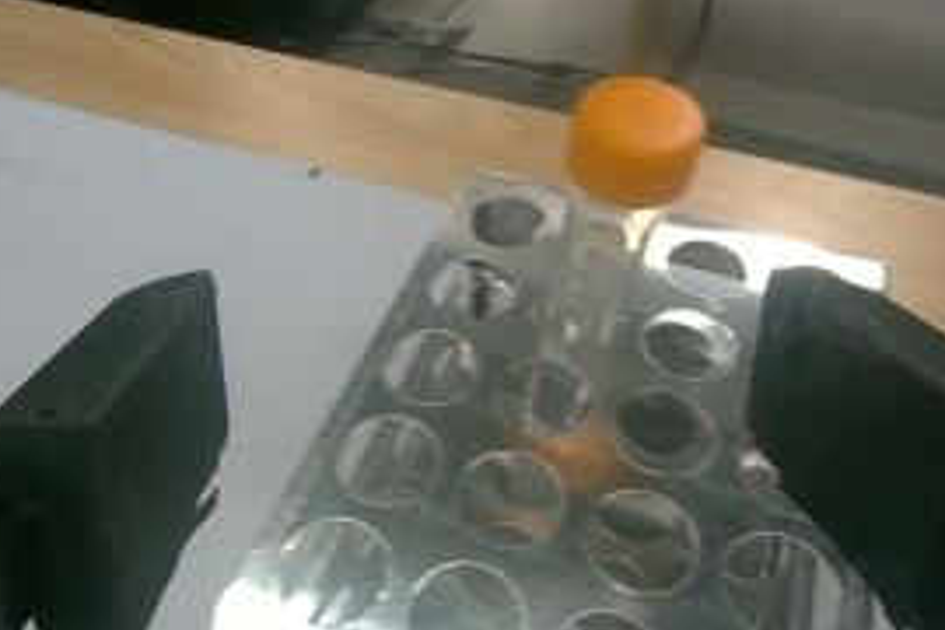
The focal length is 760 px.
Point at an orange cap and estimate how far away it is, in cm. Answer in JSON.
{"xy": [638, 134], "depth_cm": 11.6}
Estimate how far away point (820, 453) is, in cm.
8.8
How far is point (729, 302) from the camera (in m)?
0.165
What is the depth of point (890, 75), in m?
1.537
